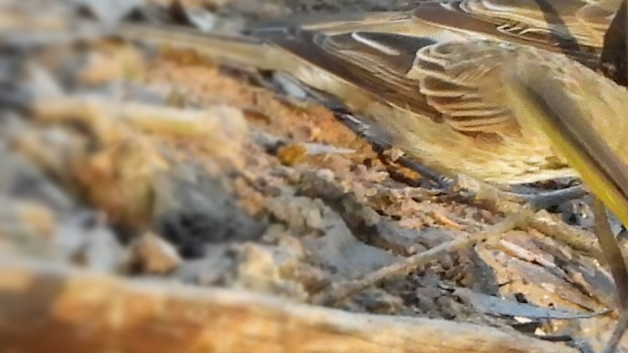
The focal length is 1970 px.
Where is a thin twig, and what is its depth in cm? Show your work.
Pixel: (422, 257)
Endpoints: (323, 301), (533, 212)
Span in the image = √((533 - 323)² + (301 - 212)²) = 228 px
Physical span ≈ 5.6 cm
Distance from the camera = focal length · physical span / span in the image = 1970 · 5.6 / 228 = 48.4 cm
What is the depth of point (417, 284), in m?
0.48
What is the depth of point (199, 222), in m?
0.43
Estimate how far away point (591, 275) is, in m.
0.50
